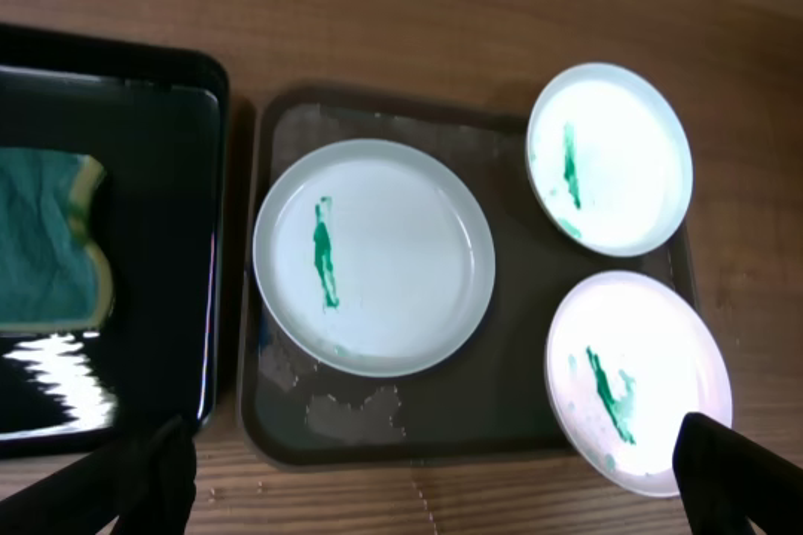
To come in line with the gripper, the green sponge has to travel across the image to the right.
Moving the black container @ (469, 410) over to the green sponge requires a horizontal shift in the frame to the left.
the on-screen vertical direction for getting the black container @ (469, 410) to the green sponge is up
